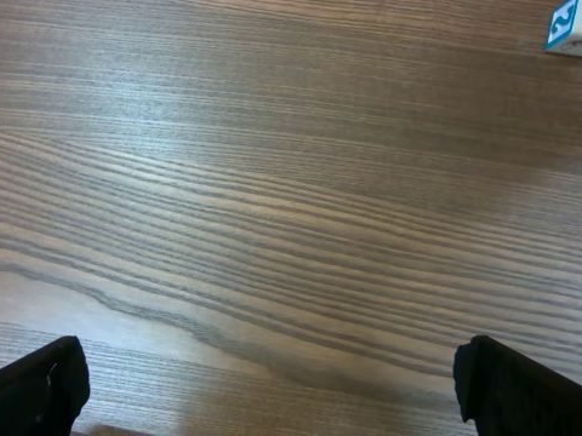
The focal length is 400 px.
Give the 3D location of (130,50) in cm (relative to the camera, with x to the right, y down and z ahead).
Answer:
(-12.4, -13.0, 29.9)

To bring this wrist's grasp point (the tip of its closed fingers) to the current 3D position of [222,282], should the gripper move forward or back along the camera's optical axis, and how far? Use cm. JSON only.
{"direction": "forward", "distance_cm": 20.3}

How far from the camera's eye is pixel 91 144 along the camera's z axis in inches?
11.83

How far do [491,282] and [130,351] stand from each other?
27.8cm

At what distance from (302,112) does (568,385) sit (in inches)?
9.94

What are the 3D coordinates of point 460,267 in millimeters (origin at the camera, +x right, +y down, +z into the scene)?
(123, 36, 292)

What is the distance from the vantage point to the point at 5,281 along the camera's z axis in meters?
0.30

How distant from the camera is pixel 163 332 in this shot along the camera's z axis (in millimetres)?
301

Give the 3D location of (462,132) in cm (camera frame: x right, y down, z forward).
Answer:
(12.5, -6.2, 29.0)

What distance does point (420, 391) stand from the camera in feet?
0.97

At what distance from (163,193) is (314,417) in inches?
8.12

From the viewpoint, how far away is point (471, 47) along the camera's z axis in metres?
0.29

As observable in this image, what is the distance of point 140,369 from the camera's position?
303 millimetres

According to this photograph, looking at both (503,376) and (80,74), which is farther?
(80,74)

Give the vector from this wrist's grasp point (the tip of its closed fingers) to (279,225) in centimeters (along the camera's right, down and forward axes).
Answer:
(-0.5, -2.8, 20.1)

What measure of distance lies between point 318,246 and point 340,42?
0.499ft

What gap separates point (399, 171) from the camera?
292 mm

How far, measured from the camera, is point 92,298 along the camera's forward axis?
0.994 feet

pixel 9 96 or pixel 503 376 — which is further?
pixel 9 96

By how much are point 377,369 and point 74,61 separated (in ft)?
1.09

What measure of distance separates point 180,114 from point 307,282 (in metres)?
0.16

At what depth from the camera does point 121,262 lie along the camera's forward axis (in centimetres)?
30.1

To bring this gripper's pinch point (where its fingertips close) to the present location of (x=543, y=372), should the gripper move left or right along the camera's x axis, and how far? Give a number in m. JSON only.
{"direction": "right", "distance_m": 0.052}

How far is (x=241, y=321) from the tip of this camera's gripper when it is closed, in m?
0.21

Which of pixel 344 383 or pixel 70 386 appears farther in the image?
pixel 344 383
